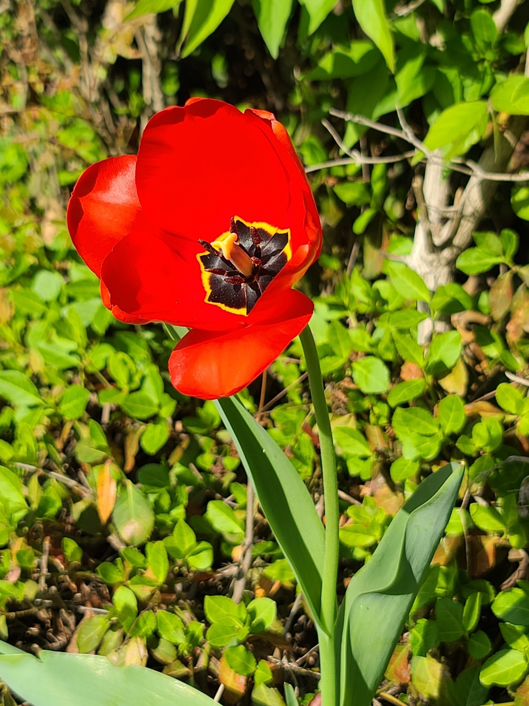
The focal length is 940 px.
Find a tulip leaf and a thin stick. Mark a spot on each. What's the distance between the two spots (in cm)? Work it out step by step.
Tulip leaf: pixel (280, 499), depth ≈ 37.0 cm
Thin stick: pixel (245, 548), depth ≈ 46.2 cm
Offset in the image plane ≈ 4.1 cm
Depth offset = 46.2 - 37.0 = 9.2 cm
Total distance = sqrt(offset in the image plane^2 + depth offset^2) = sqrt(4.1^2 + 9.2^2) = 10.1 cm
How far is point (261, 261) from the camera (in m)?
0.37
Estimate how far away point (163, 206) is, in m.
0.33
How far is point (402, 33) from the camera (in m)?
0.46
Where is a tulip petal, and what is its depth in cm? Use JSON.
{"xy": [209, 171], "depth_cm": 33.3}
